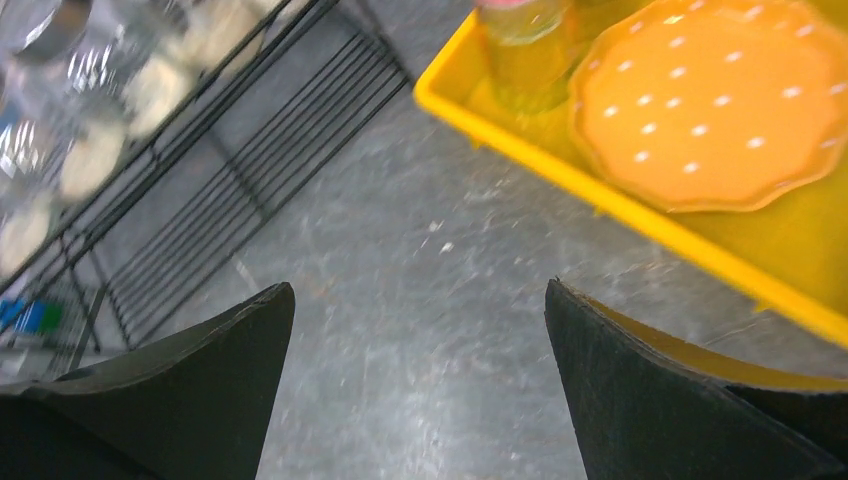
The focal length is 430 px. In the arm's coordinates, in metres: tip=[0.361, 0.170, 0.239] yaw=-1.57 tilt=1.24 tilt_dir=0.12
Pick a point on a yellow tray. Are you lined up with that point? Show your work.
Yellow tray: at (772, 249)
Spot straight below the gripper: (514, 348)
Error right in the picture ≈ 0.190 m
Error up in the picture ≈ 0.063 m
Picture right, in the arm's axes = (cos(yaw), sin(yaw)) = (cos(-1.57), sin(-1.57)) = (0.001, -1.000)
Picture up, in the arm's axes = (-sin(yaw), cos(yaw)) = (1.000, 0.001)
Move = error right × picture right + error up × picture up = 0.190 × (0.001, -1.000) + 0.063 × (1.000, 0.001) = (0.063, -0.190) m
New position = tip + move = (0.361, 0.170) + (0.063, -0.190) = (0.424, -0.020) m
Length of the move = √(0.063² + (-0.190)²) = 0.200 m
Lined up (within 0.02 m)? 0.200 ≥ 0.02, so no
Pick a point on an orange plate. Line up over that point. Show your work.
Orange plate: at (711, 80)
Spot straight below the gripper: (514, 348)
Error right in the picture ≈ 0.174 m
Error up in the picture ≈ 0.201 m
Picture right, in the arm's axes = (cos(yaw), sin(yaw)) = (cos(-1.57), sin(-1.57)) = (0.001, -1.000)
Picture up, in the arm's axes = (-sin(yaw), cos(yaw)) = (1.000, 0.001)
Move = error right × picture right + error up × picture up = 0.174 × (0.001, -1.000) + 0.201 × (1.000, 0.001) = (0.201, -0.174) m
New position = tip + move = (0.361, 0.170) + (0.201, -0.174) = (0.562, -0.004) m
Length of the move = √(0.201² + (-0.174)²) = 0.266 m
Already lined up (within 0.02 m)? 0.266 ≥ 0.02, so no
